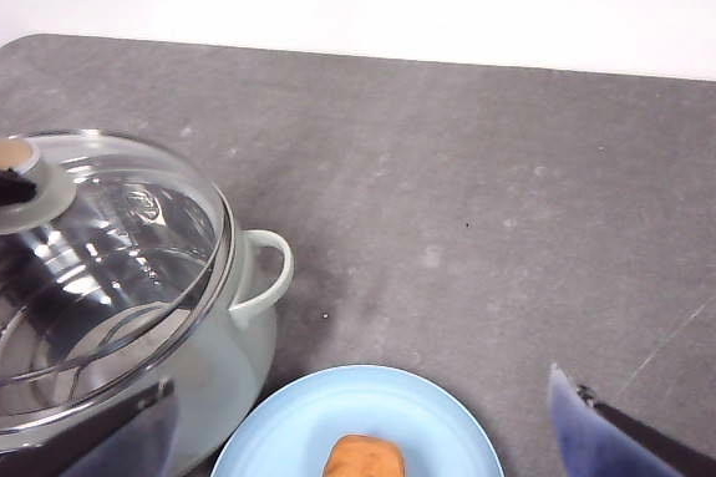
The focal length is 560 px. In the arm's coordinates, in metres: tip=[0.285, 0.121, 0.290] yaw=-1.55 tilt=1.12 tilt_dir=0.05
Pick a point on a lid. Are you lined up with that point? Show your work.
Lid: at (97, 277)
Going straight down, the gripper lands: below the image
Offset right in the image ≈ -0.238 m
Offset up in the image ≈ 0.253 m
Image right, in the arm's axes = (cos(yaw), sin(yaw)) = (cos(-1.55), sin(-1.55)) = (0.021, -1.000)
Image up, in the arm's axes = (-sin(yaw), cos(yaw)) = (1.000, 0.021)
Move = offset right × image right + offset up × image up = -0.238 × (0.021, -1.000) + 0.253 × (1.000, 0.021) = (0.248, 0.243) m
Goal = tip + move = (0.285, 0.121) + (0.248, 0.243) = (0.533, 0.364) m
Length of the move = √(0.248² + 0.243²) = 0.347 m
Lined up (within 0.02 m)? 0.347 ≥ 0.02, so no
